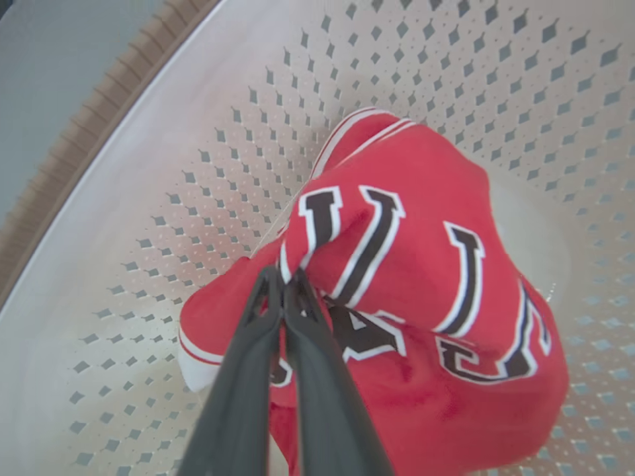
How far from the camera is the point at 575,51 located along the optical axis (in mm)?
142

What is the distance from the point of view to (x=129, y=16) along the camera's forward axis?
1.252ft

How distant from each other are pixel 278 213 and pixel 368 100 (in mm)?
103

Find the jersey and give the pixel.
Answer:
[427,277]

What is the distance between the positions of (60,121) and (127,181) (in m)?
0.329

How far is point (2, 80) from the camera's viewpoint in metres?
0.383

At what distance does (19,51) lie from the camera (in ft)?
1.285

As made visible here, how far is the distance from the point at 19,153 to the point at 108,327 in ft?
1.129

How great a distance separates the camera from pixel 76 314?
14.2 centimetres

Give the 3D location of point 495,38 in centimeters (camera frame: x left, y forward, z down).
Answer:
(-8.2, 15.6, -9.3)

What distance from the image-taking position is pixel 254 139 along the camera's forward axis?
0.193 metres

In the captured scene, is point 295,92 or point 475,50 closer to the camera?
point 475,50

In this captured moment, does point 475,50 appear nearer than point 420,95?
Yes

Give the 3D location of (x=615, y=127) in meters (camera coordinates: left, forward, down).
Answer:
(-0.135, 0.153, -0.050)

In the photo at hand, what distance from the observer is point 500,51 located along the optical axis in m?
0.160

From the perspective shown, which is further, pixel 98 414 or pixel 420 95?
pixel 420 95

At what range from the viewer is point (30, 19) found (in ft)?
1.324

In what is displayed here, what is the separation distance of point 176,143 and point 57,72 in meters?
0.378
